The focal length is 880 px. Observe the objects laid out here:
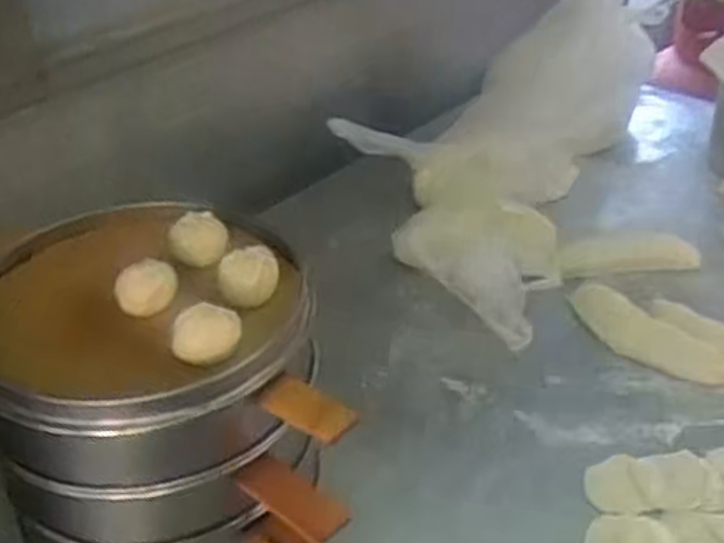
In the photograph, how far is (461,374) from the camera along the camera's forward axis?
2.674ft

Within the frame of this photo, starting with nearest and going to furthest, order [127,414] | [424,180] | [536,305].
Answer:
[127,414] < [536,305] < [424,180]

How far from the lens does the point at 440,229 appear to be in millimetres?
896

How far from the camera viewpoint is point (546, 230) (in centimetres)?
94.1

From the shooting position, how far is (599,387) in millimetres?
792

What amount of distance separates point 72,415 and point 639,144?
893mm

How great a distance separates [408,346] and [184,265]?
27.3 centimetres

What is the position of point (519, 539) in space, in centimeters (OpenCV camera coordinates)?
(12.1, 20.7, 67.8)

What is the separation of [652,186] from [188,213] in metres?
0.645

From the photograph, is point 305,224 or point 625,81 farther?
point 625,81

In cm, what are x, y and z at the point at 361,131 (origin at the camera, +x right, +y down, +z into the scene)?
(-0.1, -16.0, 101.9)

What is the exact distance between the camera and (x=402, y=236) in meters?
0.912

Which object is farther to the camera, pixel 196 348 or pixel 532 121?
pixel 532 121

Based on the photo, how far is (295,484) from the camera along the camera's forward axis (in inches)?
22.73

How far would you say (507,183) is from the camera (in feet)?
3.574

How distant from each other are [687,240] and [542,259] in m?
0.178

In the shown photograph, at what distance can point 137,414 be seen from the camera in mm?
519

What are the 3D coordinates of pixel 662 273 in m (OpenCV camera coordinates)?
(0.311, 0.002, 0.923)

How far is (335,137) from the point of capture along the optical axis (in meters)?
1.021

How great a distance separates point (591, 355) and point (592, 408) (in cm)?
5.9

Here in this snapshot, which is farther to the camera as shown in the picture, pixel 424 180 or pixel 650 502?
pixel 424 180

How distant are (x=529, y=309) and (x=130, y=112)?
1.549 ft

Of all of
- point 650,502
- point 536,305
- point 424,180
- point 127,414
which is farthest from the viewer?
point 424,180
